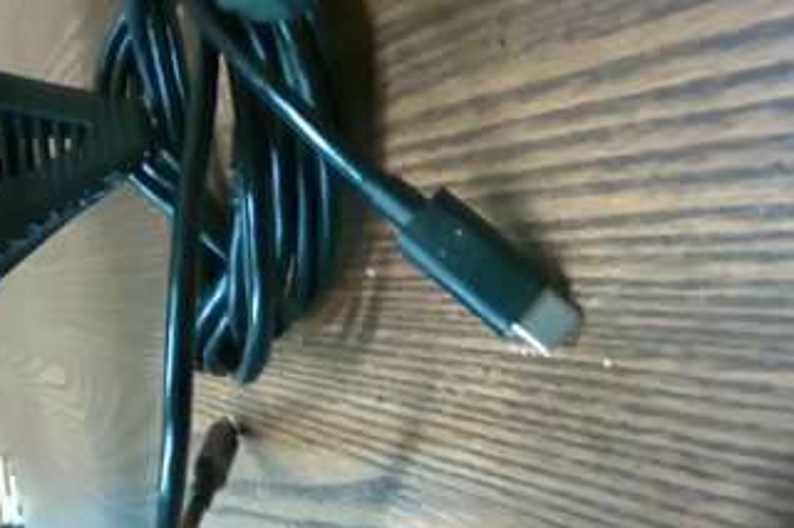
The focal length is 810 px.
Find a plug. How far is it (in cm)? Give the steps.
Pixel: (452, 241)
Edges: (417, 214), (567, 340)
Apparent size = √((567 - 417)² + (340 - 214)²) = 196 px
Physical size ≈ 3.0 cm
Depth = focal length × physical size / apparent size = 810 × 3.0 / 196 = 12.4 cm
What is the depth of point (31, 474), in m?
0.721
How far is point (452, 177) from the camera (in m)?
0.142
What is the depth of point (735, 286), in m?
0.099
